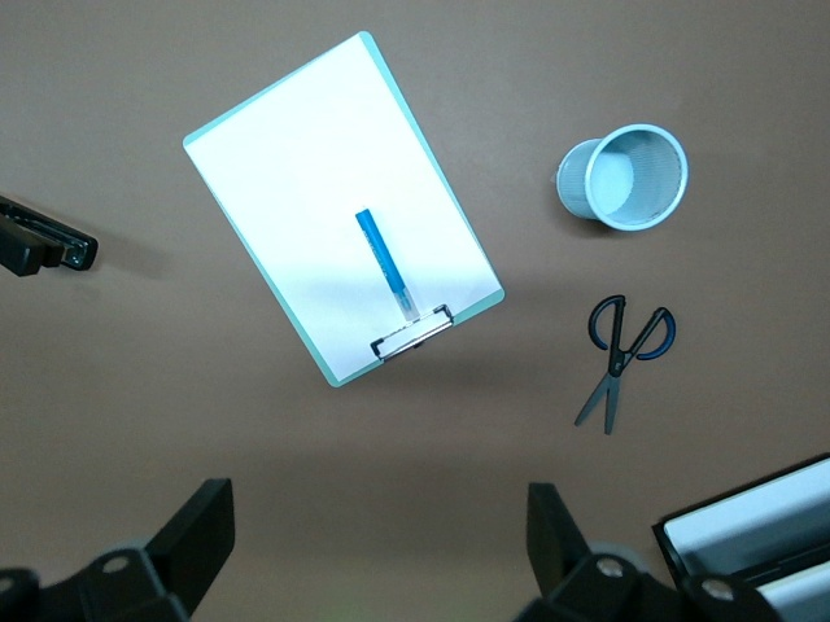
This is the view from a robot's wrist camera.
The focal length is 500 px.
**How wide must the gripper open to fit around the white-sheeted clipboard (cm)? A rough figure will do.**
22

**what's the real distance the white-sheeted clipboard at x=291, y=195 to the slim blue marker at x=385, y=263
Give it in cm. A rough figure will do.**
12

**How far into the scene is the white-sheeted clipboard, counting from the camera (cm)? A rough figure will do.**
53

